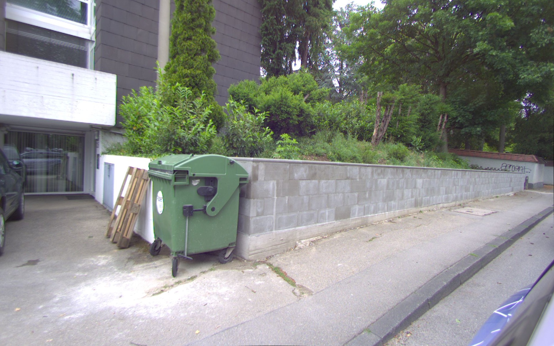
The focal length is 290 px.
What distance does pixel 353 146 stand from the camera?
9.37 meters

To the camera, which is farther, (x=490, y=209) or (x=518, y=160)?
(x=518, y=160)

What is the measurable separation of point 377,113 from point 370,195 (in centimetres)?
607

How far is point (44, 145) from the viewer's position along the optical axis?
9073mm

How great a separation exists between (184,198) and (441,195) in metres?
8.14

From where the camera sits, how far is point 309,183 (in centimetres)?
482

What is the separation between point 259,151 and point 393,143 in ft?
24.8

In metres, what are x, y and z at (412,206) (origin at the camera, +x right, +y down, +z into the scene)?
(3.66, 0.92, 7.51)

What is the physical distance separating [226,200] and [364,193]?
338cm

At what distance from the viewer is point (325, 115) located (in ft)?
34.4

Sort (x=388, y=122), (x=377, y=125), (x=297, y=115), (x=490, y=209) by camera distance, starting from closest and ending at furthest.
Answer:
(x=297, y=115) < (x=490, y=209) < (x=377, y=125) < (x=388, y=122)

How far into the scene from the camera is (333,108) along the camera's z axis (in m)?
11.7

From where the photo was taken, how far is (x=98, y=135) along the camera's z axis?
8.25m

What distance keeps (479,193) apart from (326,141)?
287 inches

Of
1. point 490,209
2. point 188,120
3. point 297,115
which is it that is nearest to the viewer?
point 188,120

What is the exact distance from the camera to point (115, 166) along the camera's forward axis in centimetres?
658

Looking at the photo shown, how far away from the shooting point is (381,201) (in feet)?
21.0

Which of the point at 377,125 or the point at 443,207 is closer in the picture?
the point at 443,207

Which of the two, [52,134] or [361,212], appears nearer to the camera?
[361,212]

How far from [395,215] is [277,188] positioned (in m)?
3.92

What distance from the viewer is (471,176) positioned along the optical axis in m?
10.6

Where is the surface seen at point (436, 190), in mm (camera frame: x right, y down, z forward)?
(4849, 589, 8500)

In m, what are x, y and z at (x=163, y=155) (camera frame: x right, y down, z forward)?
(-1.72, -0.21, 4.49)
